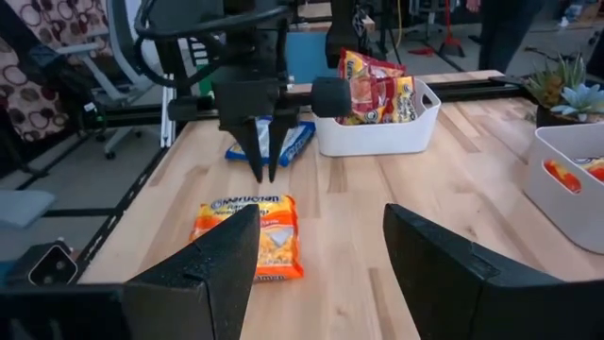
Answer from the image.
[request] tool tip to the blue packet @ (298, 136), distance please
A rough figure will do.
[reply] Approx. 44 centimetres.
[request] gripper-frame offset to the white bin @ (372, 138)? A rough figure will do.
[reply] Move the gripper 10 centimetres to the right, 7 centimetres down and 36 centimetres forward.
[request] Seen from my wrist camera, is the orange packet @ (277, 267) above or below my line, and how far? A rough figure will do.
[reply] Down: 15 centimetres.
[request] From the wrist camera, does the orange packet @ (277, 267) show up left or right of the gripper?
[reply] Left.
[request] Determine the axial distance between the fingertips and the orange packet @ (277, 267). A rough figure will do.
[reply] Approx. 16 centimetres.
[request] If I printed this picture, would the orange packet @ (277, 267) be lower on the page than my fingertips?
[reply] Yes.
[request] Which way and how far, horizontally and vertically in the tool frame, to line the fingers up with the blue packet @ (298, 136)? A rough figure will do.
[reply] Left: 1 centimetre; down: 8 centimetres.
